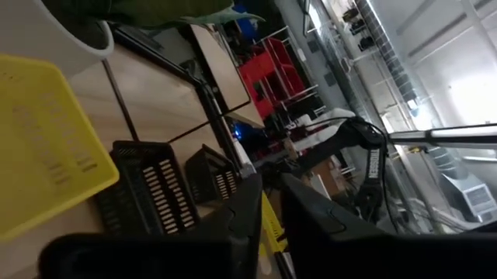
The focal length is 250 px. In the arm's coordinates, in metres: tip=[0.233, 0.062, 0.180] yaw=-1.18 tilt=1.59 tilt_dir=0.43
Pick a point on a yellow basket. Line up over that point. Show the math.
Yellow basket: pixel (57, 167)
Where the gripper would land: below the picture
Offset right in the picture ~ -0.045 m
Offset up in the picture ~ 0.098 m
Picture right, in the arm's axes = (cos(yaw), sin(yaw)) = (cos(-1.18), sin(-1.18)) = (0.381, -0.925)
Picture up, in the arm's axes = (-sin(yaw), cos(yaw)) = (0.925, 0.381)
Move = offset right * picture right + offset up * picture up = -0.045 * (0.381, -0.925) + 0.098 * (0.925, 0.381) = (0.074, 0.079) m
Goal = tip + move = (0.233, 0.062) + (0.074, 0.079) = (0.307, 0.141) m
Length of the move = sqrt(0.074**2 + 0.079**2) = 0.108 m
Lined up before moving (within 0.02 m)? 0.108 >= 0.02, so no
